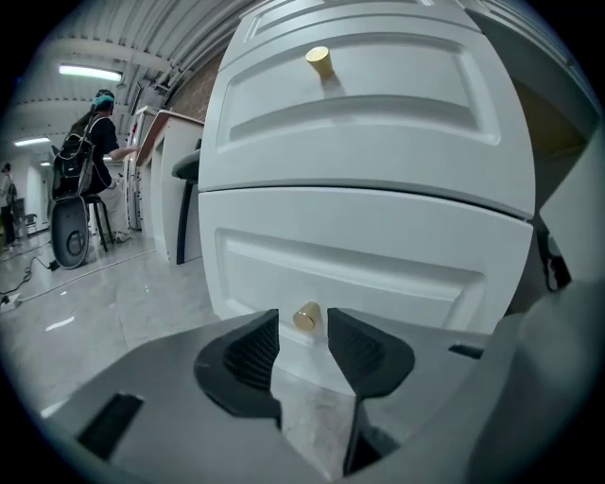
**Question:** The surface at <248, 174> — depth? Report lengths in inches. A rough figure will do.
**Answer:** approximately 5 in

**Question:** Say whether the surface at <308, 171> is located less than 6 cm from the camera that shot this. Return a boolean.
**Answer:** false

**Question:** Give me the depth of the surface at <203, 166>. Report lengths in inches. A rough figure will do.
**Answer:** approximately 6 in

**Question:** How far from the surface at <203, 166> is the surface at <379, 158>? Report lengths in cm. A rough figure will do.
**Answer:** approximately 22 cm

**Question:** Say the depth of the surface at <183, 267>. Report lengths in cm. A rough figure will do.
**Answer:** approximately 55 cm

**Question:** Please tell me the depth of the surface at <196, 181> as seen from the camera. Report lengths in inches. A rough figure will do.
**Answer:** approximately 21 in

